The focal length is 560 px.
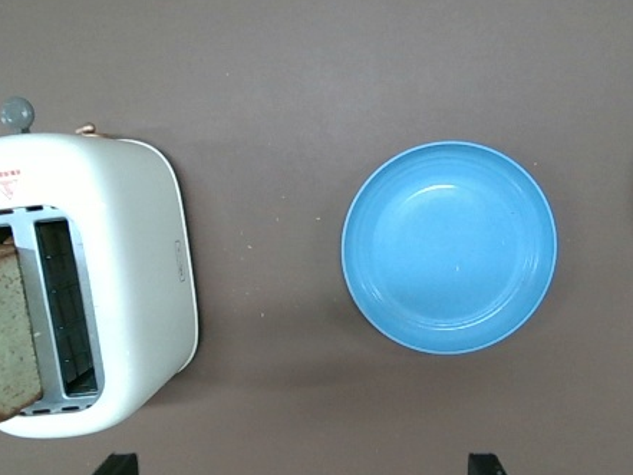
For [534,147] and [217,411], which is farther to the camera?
[217,411]

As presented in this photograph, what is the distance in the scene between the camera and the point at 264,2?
0.524 metres

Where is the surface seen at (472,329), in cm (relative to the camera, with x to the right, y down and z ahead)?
(15.1, 8.9, 52.7)

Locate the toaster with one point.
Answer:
[79, 279]

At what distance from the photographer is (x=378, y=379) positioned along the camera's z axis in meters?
0.553

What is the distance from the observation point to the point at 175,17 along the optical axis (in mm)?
532

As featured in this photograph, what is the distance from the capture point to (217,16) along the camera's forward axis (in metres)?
0.529

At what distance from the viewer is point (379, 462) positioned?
0.562 m

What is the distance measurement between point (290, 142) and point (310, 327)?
7.17 inches

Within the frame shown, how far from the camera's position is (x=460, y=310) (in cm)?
53.1

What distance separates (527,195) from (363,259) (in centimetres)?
16.3

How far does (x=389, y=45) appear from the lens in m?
0.520

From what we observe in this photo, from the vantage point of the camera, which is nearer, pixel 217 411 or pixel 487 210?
pixel 487 210

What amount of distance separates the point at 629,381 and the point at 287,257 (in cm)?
36.1

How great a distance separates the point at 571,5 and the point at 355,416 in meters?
0.445

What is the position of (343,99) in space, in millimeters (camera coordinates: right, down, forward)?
(26, -130, 528)

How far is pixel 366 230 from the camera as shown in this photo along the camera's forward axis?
1.732 ft

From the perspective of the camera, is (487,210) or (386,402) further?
(386,402)
